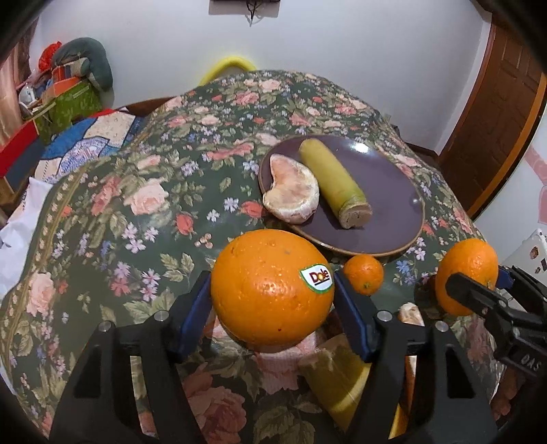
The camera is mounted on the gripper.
depth order the dark purple plate at (383, 191) vs the floral cloth at (137, 205) - farther:
the dark purple plate
camera-to-pomelo segment at (292, 193) distance:
18 cm
extra camera distance point (443, 128) compared to point (256, 101):
109 cm
distance camera to the small mandarin at (363, 275):
14 cm
point (163, 268) range from camera:
14 cm
